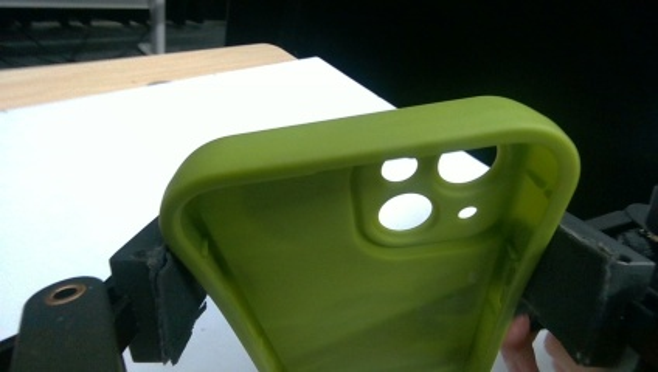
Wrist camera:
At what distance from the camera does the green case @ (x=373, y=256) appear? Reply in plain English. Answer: That's 0.085 m.
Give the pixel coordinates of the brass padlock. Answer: I don't see any brass padlock in this image.
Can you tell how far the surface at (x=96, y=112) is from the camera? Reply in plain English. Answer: Roughly 0.294 m.
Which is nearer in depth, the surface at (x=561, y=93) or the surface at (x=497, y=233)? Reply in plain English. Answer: The surface at (x=497, y=233) is nearer.
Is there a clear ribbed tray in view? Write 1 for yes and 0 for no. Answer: 0
